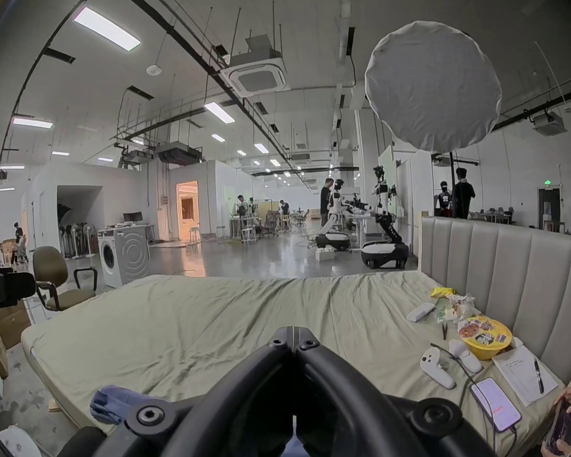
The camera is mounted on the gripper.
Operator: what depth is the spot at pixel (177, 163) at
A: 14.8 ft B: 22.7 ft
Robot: B
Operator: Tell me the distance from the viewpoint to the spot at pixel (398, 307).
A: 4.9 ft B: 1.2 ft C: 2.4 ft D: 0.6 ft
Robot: C
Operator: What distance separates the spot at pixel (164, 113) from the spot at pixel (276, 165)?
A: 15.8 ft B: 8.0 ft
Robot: A
